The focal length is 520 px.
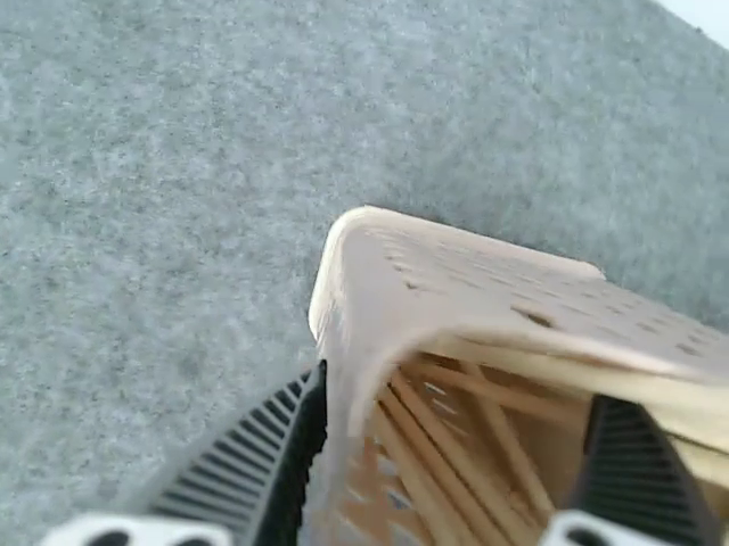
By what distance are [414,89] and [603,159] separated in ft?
0.374

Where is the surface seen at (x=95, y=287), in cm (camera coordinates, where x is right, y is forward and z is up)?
(-11.7, 23.3, -0.8)

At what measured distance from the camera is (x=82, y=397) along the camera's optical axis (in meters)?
0.231

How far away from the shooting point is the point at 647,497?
8.0cm

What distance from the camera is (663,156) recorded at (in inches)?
11.64

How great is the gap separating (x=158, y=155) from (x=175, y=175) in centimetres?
1.2

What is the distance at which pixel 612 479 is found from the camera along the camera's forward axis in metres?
0.084

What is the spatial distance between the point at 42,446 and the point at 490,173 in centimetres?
25.0

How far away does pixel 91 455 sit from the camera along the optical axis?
231 millimetres

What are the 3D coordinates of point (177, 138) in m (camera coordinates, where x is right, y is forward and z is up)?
(-0.081, 0.236, 0.060)

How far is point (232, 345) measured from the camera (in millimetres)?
239

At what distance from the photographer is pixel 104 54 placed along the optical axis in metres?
0.229

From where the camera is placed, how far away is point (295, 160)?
0.823ft

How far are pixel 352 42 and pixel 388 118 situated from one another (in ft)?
0.135

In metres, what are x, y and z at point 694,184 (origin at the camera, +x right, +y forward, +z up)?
(0.198, 0.303, 0.050)

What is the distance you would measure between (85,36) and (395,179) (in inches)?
6.06

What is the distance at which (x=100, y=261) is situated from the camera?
9.17 inches

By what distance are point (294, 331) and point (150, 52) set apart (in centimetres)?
14.2
